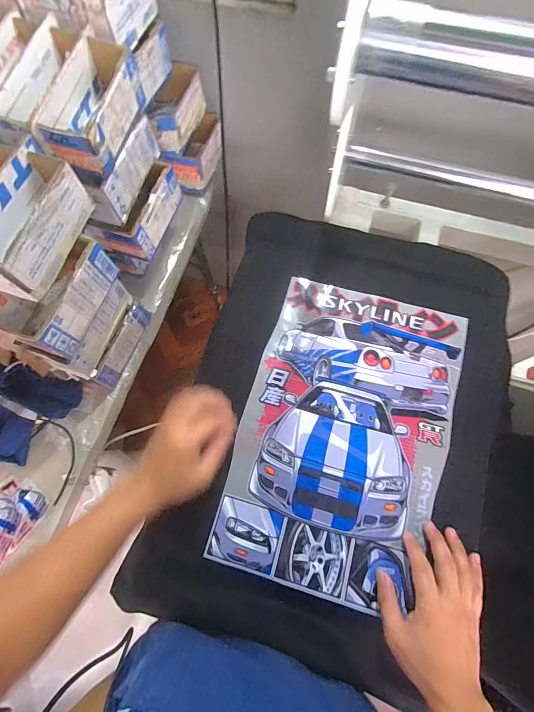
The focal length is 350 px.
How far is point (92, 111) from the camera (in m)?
0.436
